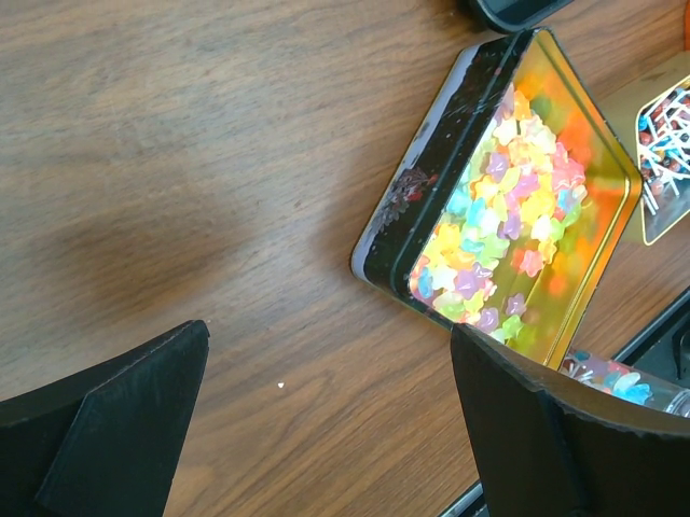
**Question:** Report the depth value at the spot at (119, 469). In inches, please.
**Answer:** Around 3.6 inches.

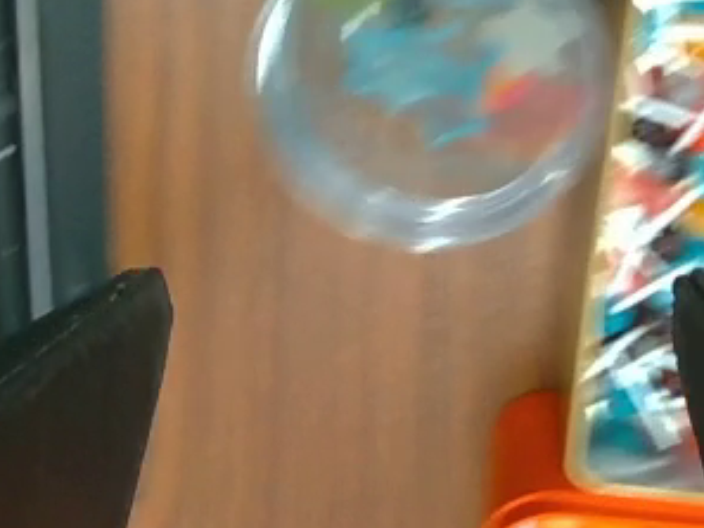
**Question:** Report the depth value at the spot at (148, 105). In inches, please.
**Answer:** Around 12.2 inches.

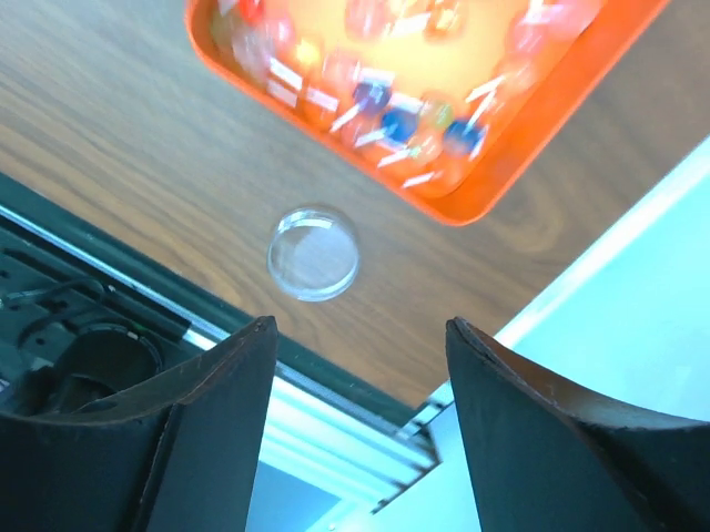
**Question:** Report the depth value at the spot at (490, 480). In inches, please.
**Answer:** Around 3.9 inches.

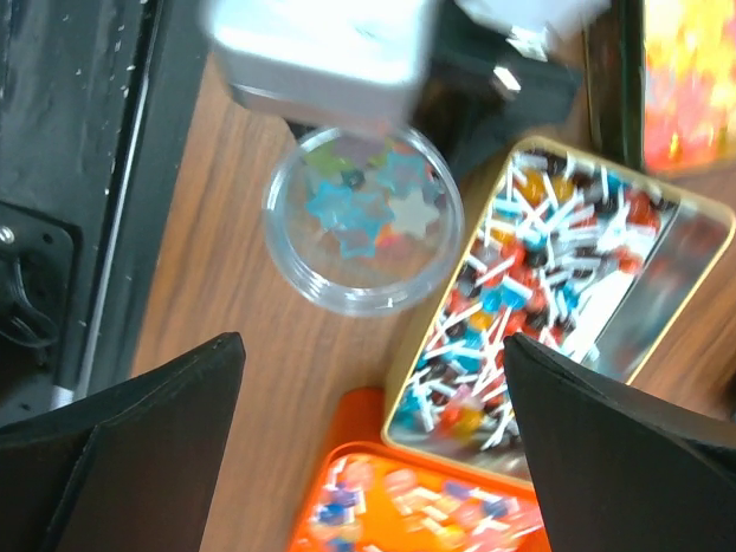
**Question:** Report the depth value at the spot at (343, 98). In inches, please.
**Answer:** Around 3.7 inches.

